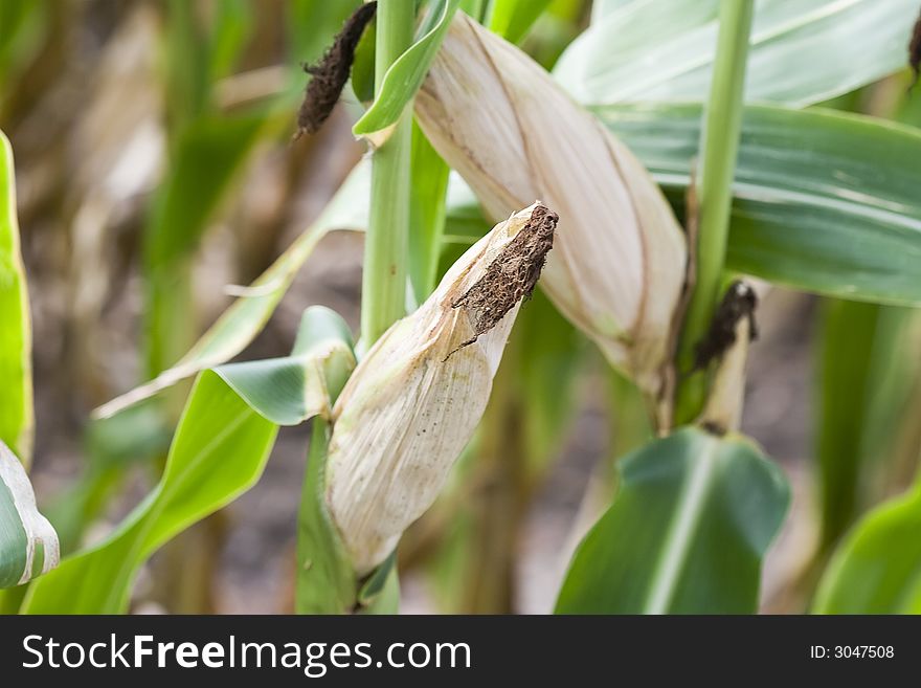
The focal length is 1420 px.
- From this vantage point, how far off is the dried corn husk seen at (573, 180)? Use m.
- The camera is 0.70 m from the dried corn husk seen at (573, 180).
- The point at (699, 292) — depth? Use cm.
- Maybe 73 cm.
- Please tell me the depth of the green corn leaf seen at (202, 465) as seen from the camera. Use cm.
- Approximately 74 cm.
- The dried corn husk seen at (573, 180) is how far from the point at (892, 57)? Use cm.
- Around 21 cm, point to point.
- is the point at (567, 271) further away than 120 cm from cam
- no
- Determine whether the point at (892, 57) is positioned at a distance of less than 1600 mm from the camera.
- yes
